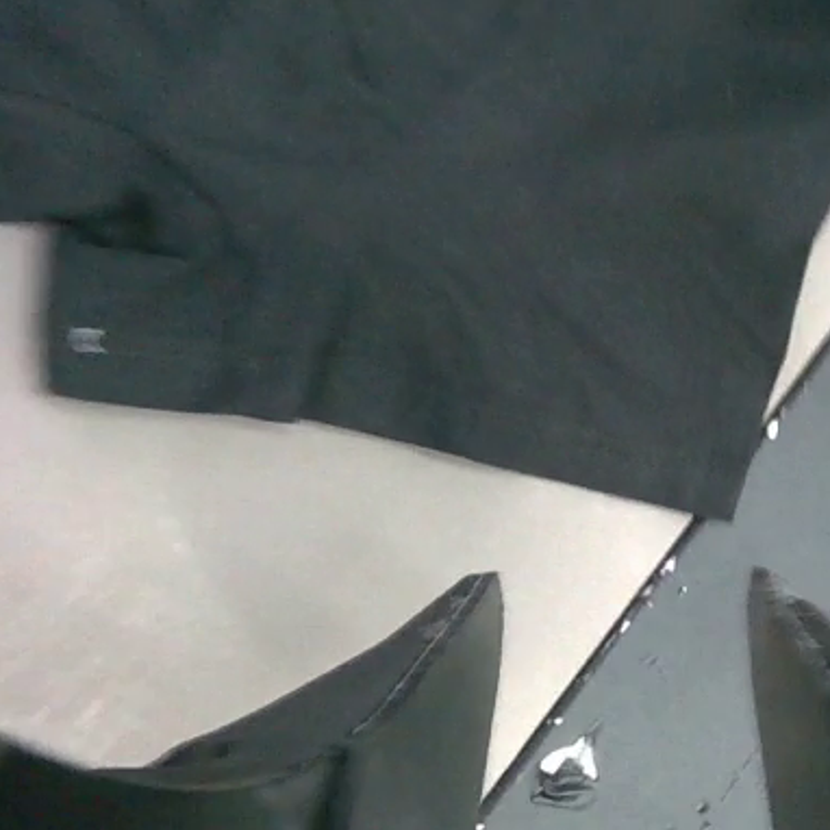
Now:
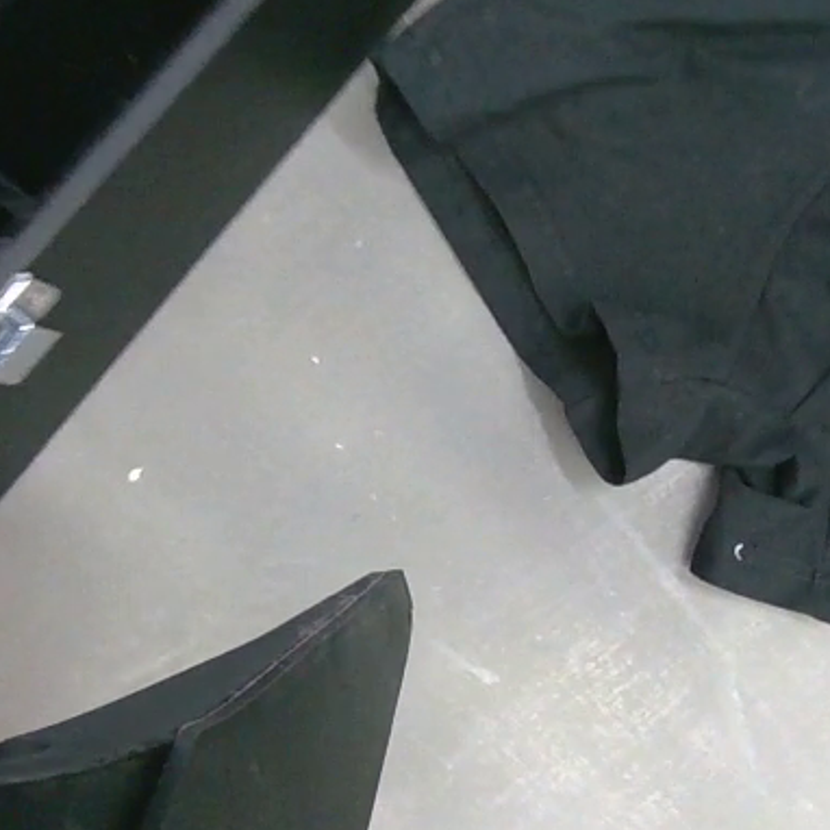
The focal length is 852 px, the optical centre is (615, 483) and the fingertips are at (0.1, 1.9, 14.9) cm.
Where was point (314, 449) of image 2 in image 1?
out of view
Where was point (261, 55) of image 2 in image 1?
out of view
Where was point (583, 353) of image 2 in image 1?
out of view
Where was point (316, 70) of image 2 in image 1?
out of view
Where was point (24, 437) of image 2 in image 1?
out of view
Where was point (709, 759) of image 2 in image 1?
[166, 641]
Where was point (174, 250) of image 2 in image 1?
out of view
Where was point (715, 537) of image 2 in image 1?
[56, 329]
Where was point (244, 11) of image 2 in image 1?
out of view
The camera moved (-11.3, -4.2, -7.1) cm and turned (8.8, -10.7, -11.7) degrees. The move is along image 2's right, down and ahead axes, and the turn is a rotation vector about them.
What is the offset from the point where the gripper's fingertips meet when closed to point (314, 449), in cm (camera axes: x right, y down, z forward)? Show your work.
Match in image 1: out of view, so can't triangulate
Estimated depth ≈ 26.5 cm
Right of the camera = (x − centre x) × depth ÷ focal length = (314 − 615) × 26.5 ÷ 852 = -9.4 cm
Down from the camera = (y − centre y) × depth ÷ focal length = (449 − 483) × 26.5 ÷ 852 = -1.1 cm
From the fingertips = (right, down, depth) − fingertips = (-9.4, -1.1, 26.5) − (0.1, 1.9, 14.9) = (-9.5, -3.0, 11.6) cm
Would the fingertips close on that exact spot? no
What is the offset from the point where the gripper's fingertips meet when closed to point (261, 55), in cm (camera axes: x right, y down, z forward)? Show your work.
Match in image 1: out of view, so can't triangulate
Estimated depth ≈ 20.6 cm
Right of the camera ≈ -8.7 cm
Down from the camera ≈ -10.5 cm
From the fingertips = (right, down, depth) − fingertips = (-8.7, -10.5, 20.6) − (0.1, 1.9, 14.9) = (-8.8, -12.4, 5.7) cm
Would the fingertips close on that exact spot? no
